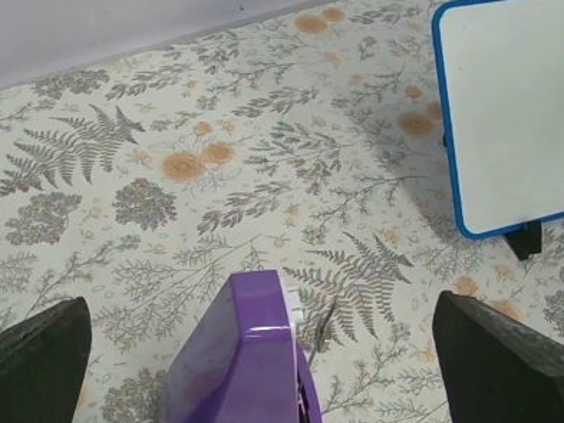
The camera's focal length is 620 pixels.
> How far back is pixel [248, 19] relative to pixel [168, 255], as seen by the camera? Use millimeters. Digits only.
241
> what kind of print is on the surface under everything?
It has a botanical print of fern fronds, leafy sprigs and round flowers.
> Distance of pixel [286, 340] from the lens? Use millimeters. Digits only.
294
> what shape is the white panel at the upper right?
It's a flat rectangle with rounded corners.
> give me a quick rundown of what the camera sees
A purple object stands near the bottom centre on a light surface covered in plant prints. A white panel with a blue edge is at the upper right, partly out of frame. Two dark gripper fingers show at the lower left and right edges.
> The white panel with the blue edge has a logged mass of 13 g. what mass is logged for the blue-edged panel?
13 g
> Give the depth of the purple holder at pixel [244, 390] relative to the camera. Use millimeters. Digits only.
313
